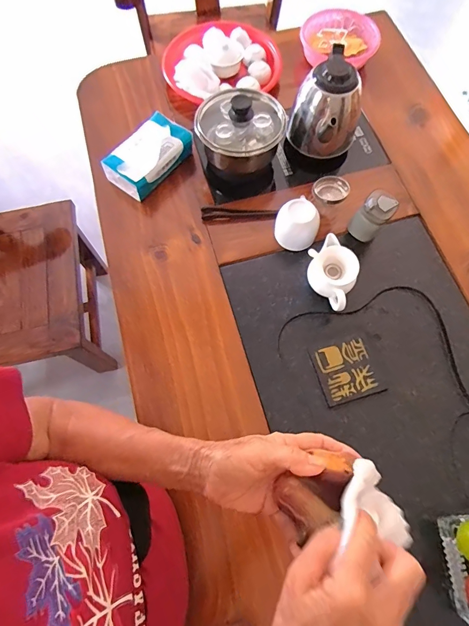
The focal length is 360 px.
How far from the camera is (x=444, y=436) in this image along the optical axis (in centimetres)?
54.9

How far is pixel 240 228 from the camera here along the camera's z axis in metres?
0.675

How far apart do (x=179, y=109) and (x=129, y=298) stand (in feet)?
1.497

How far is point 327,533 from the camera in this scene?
27.1cm

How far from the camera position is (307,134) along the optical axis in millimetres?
699

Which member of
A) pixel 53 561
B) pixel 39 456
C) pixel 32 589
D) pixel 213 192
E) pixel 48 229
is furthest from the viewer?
pixel 48 229

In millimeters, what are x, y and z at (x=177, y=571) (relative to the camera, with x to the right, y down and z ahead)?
(-74, 334, 462)

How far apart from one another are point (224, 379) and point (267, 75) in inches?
26.54

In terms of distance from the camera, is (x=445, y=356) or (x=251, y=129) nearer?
(x=445, y=356)

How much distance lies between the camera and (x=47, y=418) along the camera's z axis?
356mm

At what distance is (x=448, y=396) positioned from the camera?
1.867ft

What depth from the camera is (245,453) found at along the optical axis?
0.303m

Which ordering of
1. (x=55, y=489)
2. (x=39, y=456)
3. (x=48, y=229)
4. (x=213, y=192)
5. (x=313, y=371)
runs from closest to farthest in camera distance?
(x=55, y=489) → (x=39, y=456) → (x=313, y=371) → (x=213, y=192) → (x=48, y=229)

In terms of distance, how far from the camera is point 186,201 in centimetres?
71.0

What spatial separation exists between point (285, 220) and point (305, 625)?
0.530 m

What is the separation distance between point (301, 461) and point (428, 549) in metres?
0.367

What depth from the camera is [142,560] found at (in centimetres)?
36.2

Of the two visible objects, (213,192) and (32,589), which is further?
(213,192)

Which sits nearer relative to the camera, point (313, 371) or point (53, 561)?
point (53, 561)

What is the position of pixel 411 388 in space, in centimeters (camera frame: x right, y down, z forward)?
(28.5, 12.2, 57.3)

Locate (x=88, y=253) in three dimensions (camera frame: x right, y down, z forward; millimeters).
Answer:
(-516, -211, 1264)

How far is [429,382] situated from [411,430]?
0.278 ft

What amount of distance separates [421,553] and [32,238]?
4.060 feet
